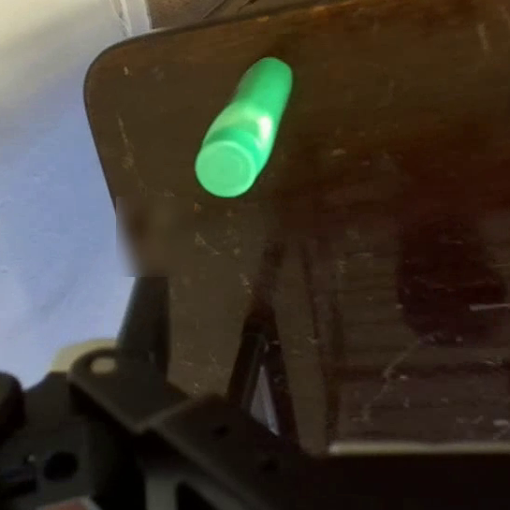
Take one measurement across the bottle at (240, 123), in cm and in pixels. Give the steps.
Physical size: about 2.3 cm
Edge pixels: (219, 113), (275, 141)
Size in pixels = sqrt((275 - 219)^2 + (141 - 113)^2) = 63 px
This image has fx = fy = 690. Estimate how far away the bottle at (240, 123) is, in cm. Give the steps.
Depth = focal length * physical size / size in pixels = 690 * 2.3 / 63 = 25.2 cm
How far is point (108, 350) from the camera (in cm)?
11.6
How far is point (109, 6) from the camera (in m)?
0.99
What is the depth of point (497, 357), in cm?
37.3
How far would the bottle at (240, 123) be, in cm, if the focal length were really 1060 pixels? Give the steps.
Depth = focal length * physical size / size in pixels = 1060 * 2.3 / 63 = 38.7 cm
